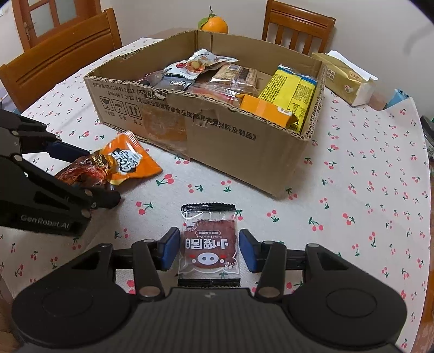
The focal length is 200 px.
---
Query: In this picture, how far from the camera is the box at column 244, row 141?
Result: approximately 0.149 m
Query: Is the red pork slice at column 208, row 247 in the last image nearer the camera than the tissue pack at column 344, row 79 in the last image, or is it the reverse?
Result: the red pork slice
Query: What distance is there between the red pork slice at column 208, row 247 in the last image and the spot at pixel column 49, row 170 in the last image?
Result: approximately 0.221 m
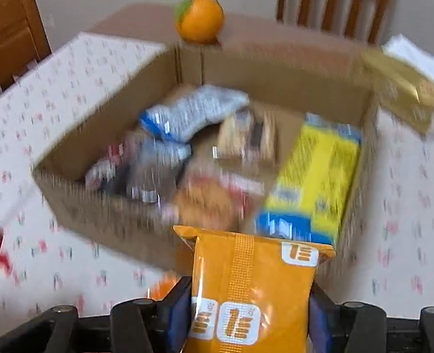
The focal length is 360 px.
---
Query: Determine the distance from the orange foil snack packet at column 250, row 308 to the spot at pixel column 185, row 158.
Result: approximately 0.245 m
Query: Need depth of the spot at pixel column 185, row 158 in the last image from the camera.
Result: approximately 0.352 m
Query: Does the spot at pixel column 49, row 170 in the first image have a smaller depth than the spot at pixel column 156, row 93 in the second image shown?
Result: yes
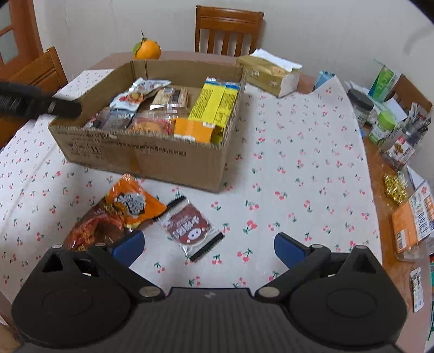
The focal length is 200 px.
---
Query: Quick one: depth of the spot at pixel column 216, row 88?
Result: approximately 0.330 m
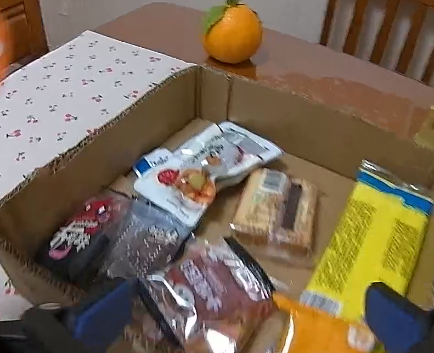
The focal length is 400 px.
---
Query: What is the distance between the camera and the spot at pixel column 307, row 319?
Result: approximately 0.209 m
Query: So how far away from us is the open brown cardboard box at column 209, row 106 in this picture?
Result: approximately 0.396 m
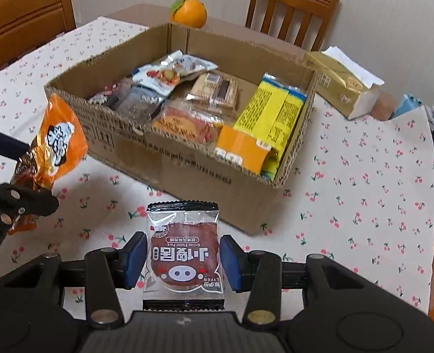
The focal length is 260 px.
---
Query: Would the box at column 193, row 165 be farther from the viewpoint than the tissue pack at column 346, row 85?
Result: no
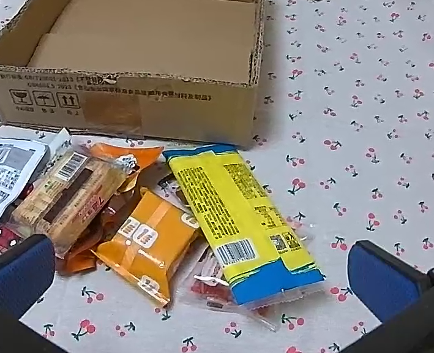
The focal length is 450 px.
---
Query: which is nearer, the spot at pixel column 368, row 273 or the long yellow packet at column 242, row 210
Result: the spot at pixel column 368, row 273
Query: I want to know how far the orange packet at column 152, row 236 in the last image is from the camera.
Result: approximately 0.333 m
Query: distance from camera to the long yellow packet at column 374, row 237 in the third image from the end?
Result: approximately 0.276 m
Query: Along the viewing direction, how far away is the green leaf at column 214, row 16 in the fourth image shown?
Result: approximately 0.488 m
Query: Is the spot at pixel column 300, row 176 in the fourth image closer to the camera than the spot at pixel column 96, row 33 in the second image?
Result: yes
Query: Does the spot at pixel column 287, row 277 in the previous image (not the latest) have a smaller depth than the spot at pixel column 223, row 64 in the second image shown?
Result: yes
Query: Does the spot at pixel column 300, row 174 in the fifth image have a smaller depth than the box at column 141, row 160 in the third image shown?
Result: no
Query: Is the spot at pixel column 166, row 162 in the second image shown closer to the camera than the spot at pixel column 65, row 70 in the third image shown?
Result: yes
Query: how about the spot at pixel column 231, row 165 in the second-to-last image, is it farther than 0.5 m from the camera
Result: no
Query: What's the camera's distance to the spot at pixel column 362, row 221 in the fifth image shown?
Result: approximately 0.284 m
